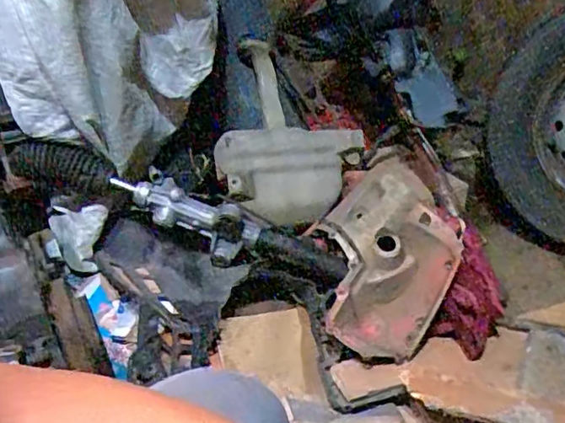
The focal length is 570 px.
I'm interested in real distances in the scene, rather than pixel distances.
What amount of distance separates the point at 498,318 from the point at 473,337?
56 millimetres

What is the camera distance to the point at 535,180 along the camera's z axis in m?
1.302

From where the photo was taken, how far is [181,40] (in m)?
0.918

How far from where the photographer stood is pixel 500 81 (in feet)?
4.156

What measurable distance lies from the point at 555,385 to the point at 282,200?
55.7 centimetres

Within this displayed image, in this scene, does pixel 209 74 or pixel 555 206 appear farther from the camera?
pixel 555 206

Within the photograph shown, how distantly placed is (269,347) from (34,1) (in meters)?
0.640

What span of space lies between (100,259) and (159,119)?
28.2 cm

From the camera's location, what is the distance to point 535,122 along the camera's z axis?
4.191ft

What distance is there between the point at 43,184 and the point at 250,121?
411 mm

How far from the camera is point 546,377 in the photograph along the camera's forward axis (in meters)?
0.887

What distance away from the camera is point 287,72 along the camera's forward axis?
1181 mm

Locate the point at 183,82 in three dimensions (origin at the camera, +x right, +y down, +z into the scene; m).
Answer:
(-0.174, -0.226, 1.005)

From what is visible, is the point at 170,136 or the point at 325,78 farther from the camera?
the point at 325,78

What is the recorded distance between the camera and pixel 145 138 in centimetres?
102.7

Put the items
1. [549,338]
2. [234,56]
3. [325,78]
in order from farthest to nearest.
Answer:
1. [325,78]
2. [234,56]
3. [549,338]

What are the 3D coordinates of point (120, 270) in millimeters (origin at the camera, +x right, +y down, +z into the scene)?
(-302, 109, 1063)

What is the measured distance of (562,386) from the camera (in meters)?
0.865

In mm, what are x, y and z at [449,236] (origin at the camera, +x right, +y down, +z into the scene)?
(293, 44, 1000)

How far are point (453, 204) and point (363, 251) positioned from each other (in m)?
0.228

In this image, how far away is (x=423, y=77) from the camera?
3.890 ft

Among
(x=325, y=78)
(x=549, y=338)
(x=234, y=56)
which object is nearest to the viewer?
(x=549, y=338)

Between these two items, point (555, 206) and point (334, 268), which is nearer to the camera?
point (334, 268)
